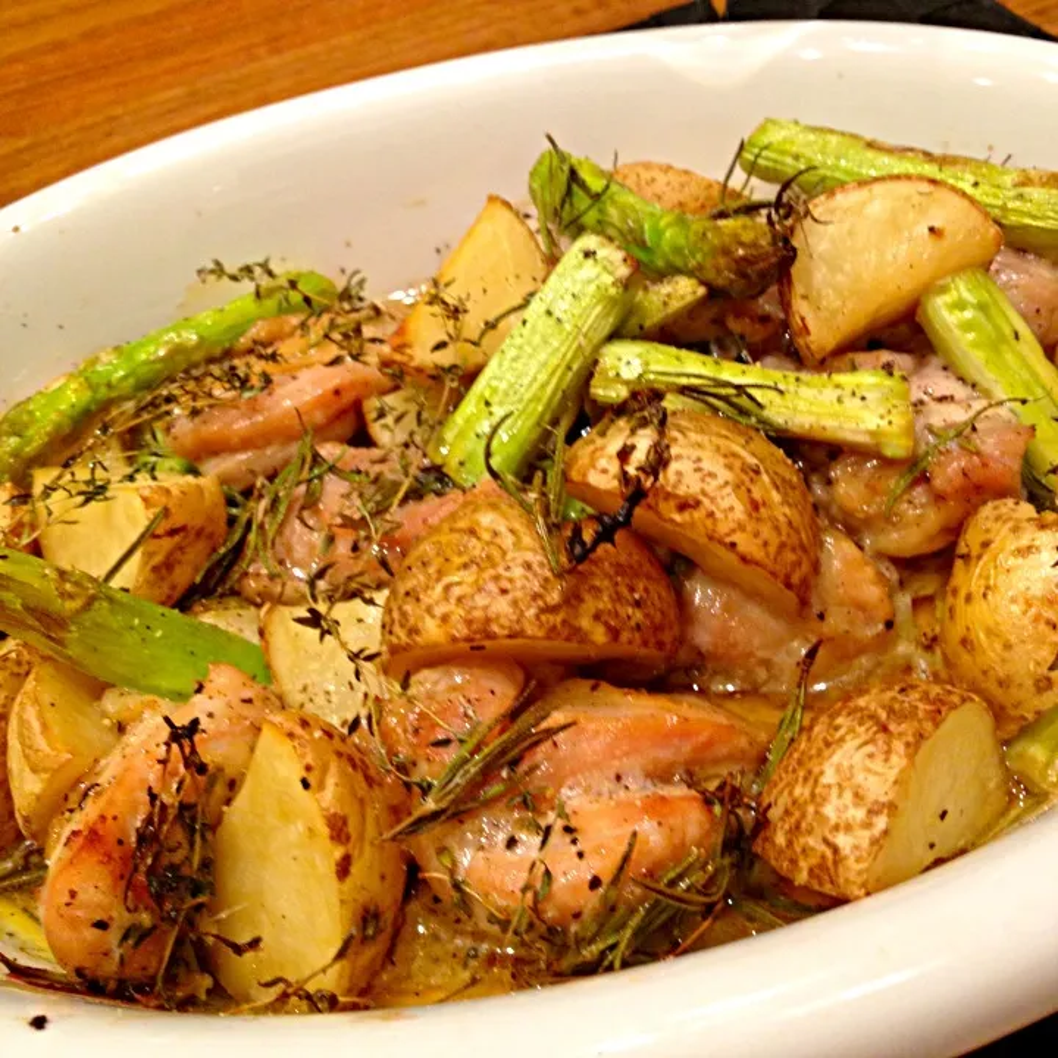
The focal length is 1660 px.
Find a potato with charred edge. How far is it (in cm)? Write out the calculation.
Position in the image: (523, 595)
Edge pixels: (391, 587), (676, 607)
Span in the image = √((676 - 391)² + (607 - 587)²) = 286 px
Real span ≈ 5.3 cm
Depth = focal length · real span / span in the image = 1660 · 5.3 / 286 = 30.8 cm
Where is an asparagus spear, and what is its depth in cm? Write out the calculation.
Position in the image: (767, 394)
Edge pixels: (597, 365), (911, 423)
Span in the image = √((911 - 597)² + (423 - 365)²) = 319 px
Real span ≈ 6.5 cm
Depth = focal length · real span / span in the image = 1660 · 6.5 / 319 = 33.8 cm
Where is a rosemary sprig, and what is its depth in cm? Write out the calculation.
Position in the image: (786, 725)
Edge pixels: (757, 797), (820, 639)
Span in the image = √((820 - 757)² + (797 - 639)²) = 170 px
Real span ≈ 3.2 cm
Depth = focal length · real span / span in the image = 1660 · 3.2 / 170 = 31.2 cm
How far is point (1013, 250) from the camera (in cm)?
36.9
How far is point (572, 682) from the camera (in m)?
0.317
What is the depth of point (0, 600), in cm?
31.8
